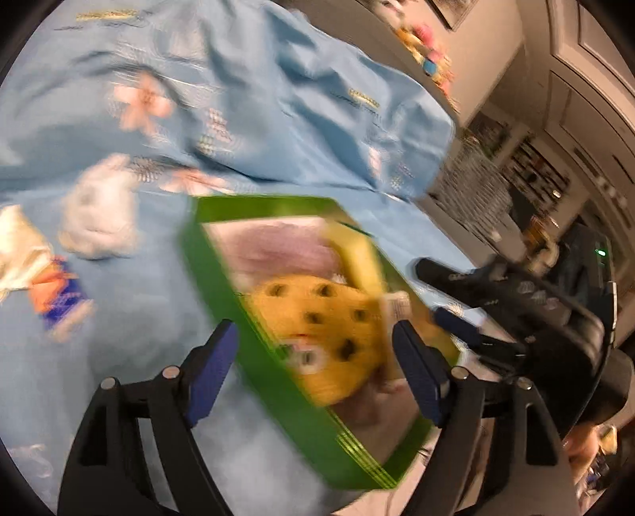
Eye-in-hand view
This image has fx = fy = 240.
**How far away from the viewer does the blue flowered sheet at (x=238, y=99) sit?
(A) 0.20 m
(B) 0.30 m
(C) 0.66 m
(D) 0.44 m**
B

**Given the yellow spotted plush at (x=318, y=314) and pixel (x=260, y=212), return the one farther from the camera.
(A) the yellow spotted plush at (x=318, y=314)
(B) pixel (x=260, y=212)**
B

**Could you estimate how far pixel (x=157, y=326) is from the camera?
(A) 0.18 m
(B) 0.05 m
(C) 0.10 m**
A

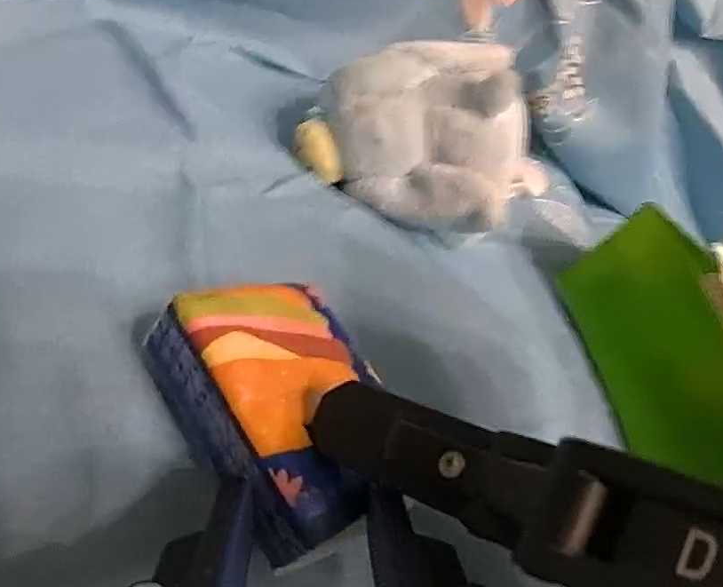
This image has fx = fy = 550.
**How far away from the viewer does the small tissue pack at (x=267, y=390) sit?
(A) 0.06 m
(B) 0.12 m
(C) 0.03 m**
B

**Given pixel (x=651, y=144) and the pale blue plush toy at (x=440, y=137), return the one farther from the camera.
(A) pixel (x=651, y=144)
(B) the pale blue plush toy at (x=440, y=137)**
A

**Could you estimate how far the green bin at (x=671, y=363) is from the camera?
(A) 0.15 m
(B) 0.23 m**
B

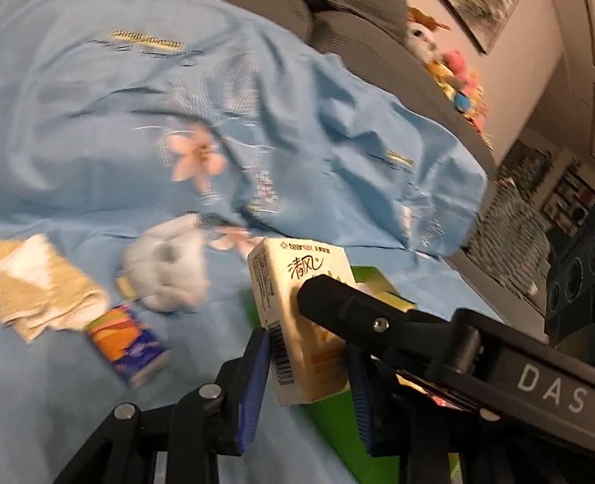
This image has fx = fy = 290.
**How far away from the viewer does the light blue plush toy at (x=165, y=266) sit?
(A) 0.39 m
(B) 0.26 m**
B

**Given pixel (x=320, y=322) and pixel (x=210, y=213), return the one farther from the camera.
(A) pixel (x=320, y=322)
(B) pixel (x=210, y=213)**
B

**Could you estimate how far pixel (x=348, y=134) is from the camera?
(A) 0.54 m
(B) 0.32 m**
A

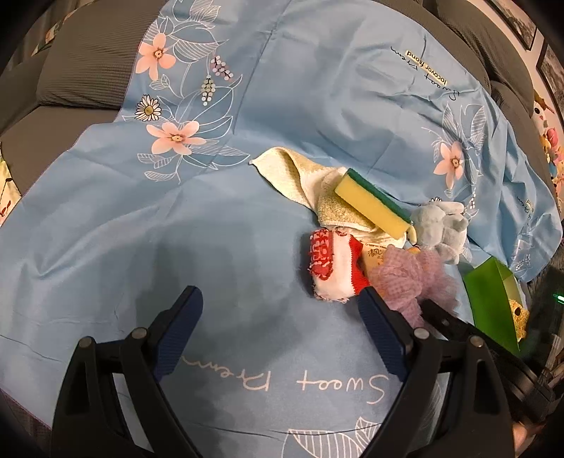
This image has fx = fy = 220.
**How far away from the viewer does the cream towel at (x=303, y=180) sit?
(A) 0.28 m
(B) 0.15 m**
A

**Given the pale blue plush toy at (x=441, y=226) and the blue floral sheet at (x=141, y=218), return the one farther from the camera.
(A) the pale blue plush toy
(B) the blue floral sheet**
A

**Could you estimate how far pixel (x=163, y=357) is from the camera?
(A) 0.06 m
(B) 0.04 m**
A

